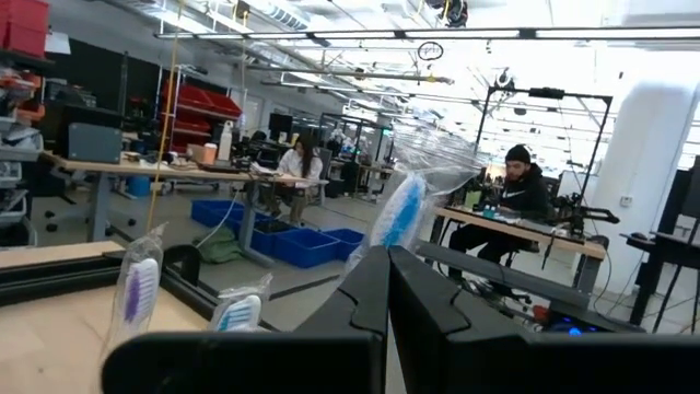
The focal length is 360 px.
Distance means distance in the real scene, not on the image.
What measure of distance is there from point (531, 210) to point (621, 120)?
106.67 inches

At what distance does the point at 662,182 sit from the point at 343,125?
4.177 metres

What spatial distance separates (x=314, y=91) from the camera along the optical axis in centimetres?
544.1

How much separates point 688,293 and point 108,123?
164.63 inches

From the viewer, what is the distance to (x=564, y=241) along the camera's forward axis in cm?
216.2

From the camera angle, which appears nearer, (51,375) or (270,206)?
(51,375)

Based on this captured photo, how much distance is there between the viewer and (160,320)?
1.494 feet

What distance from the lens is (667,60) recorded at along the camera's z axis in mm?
4004

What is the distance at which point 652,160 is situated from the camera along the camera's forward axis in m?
4.250

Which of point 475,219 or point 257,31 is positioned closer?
point 475,219

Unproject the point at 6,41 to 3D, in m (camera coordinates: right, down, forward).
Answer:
(-1.481, -0.675, 1.502)

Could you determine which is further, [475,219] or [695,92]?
[695,92]

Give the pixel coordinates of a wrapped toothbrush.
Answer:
(396,213)

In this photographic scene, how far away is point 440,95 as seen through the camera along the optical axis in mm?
5193

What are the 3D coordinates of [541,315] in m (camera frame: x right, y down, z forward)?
(1.247, 0.767, 2.289)

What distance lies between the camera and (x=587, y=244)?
7.152ft

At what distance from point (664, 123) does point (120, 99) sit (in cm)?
635.1

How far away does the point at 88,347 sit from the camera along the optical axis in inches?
14.79
